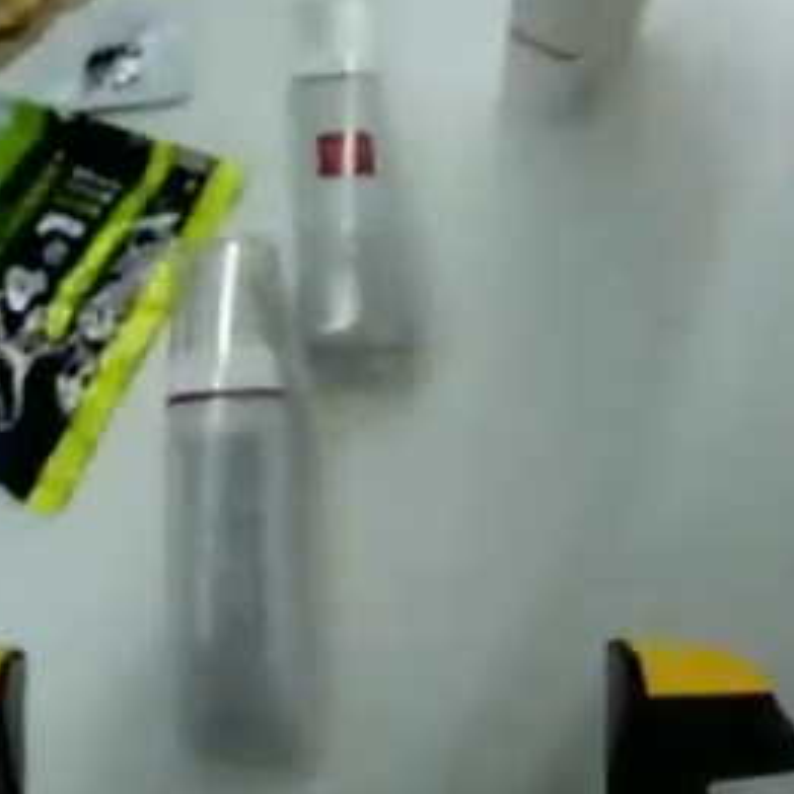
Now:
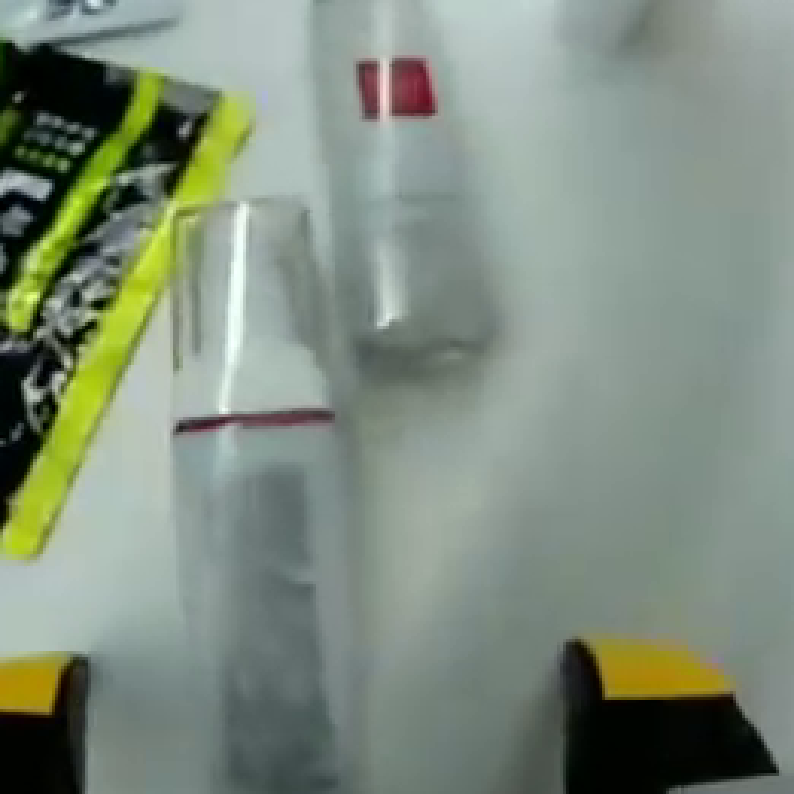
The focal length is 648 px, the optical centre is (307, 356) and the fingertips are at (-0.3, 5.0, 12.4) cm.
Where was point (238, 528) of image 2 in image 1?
[210, 475]
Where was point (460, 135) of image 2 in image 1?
[403, 191]
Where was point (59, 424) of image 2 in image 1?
[83, 410]
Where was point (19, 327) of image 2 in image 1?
[56, 334]
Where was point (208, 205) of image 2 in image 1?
[204, 242]
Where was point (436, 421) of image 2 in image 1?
[376, 418]
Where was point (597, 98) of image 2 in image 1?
[534, 159]
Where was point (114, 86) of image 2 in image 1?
[135, 149]
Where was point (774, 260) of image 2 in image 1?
[692, 295]
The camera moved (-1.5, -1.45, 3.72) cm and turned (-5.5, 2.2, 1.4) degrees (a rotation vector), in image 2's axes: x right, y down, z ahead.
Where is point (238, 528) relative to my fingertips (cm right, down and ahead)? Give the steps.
In image 1: (210, 475)
Lens distortion: small
With the camera's turn undone = (210, 475) rotated by (5.5, -2.2, -1.4) degrees = (188, 415)
Shift in y = 415 - 528 = -113 px
Pixels from centre = 415 - 356 = 59 px
Depth = (focal length * move down - pixels from centre * move ahead) / shift = (648 * (-1.45) - 59 * 3.72) / (-113) = (-939.6 - 219.48) / (-113) = -1159.08 / (-113) = 10.3 cm
Right of the camera = (x - centre x) * depth / focal length = (238 - 307) * 10.3 / 648 = -1.1 cm
Down from the camera = (y - centre y) * depth / focal length = (528 - 356) * 10.3 / 648 = 2.7 cm
From the fingertips = (right, down, depth) - fingertips = (-1.1, 2.7, 10.3) - (-0.3, 5.0, 12.4) = (-0.8, -2.3, -2.1) cm
Between the fingers? no
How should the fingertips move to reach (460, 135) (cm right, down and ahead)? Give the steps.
In image 1: (403, 191)
Lens distortion: too large to triangulate
Depth by eye: about 15.1 cm
Right of the camera: about 3.8 cm
Down from the camera: about -5.5 cm
From the fingertips = (right, down, depth) - fingertips = (3.8, -5.5, 15.1) - (-0.3, 5.0, 12.4) = (4.1, -10.5, 2.7) cm
Between the fingers? no
